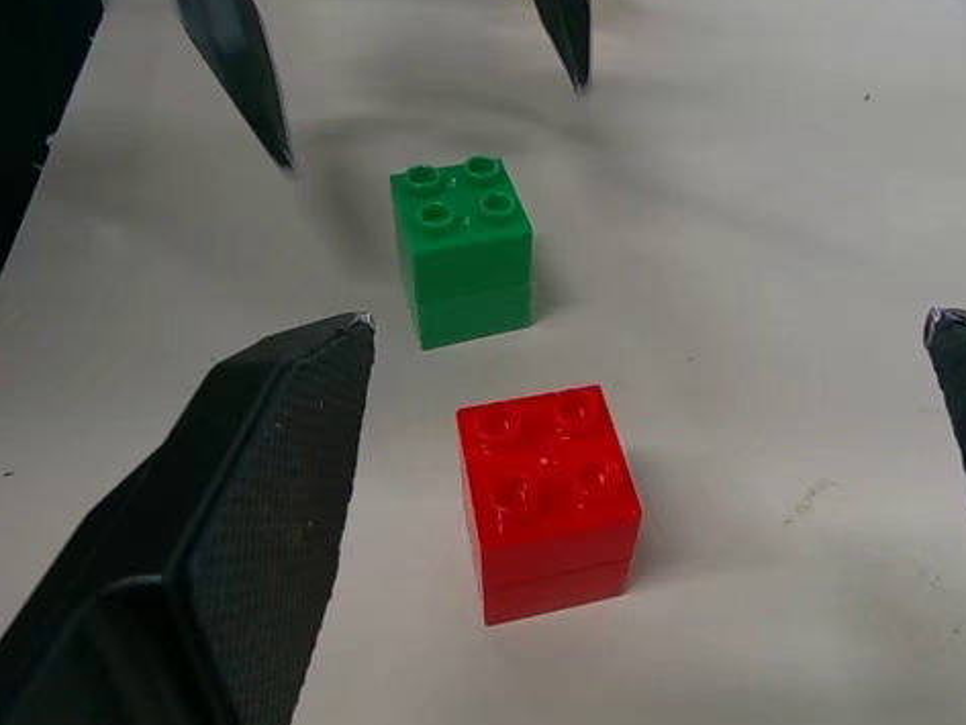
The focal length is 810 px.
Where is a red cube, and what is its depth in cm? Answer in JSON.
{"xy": [552, 503], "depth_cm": 14.1}
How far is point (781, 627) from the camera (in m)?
0.160
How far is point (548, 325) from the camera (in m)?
0.215
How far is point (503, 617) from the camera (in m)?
0.157
